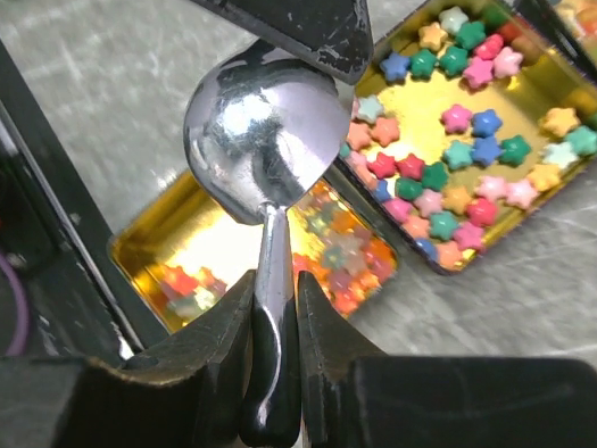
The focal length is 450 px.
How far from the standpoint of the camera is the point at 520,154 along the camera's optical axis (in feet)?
1.156

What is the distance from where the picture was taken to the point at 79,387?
0.033 meters

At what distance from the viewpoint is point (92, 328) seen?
15.97 inches

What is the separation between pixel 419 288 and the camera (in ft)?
1.207

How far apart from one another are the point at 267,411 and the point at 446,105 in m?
0.342

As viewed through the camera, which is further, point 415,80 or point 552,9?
point 415,80

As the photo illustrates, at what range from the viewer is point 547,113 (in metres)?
0.359

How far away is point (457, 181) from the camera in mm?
365

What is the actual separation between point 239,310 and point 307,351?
0.089 ft

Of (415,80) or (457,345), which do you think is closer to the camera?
(457,345)

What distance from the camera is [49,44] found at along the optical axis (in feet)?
1.487

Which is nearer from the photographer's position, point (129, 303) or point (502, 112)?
point (502, 112)

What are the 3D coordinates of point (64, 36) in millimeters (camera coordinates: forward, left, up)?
(452, 240, 192)

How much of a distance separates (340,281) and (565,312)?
17.7cm

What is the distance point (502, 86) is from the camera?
1.217 ft

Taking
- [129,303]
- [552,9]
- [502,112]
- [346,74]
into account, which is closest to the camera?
[346,74]

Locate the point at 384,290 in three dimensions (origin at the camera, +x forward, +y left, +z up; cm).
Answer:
(37.2, -7.2, -5.5)

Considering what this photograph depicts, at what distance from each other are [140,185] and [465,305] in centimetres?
30.6

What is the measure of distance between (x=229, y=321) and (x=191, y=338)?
1.2cm

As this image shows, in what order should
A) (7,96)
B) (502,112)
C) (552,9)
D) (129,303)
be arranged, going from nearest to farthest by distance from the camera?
(552,9)
(502,112)
(129,303)
(7,96)

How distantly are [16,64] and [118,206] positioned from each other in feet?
0.648

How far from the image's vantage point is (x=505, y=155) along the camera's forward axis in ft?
1.165

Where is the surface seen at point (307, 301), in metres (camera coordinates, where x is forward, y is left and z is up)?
(0.112, -0.002, -0.019)
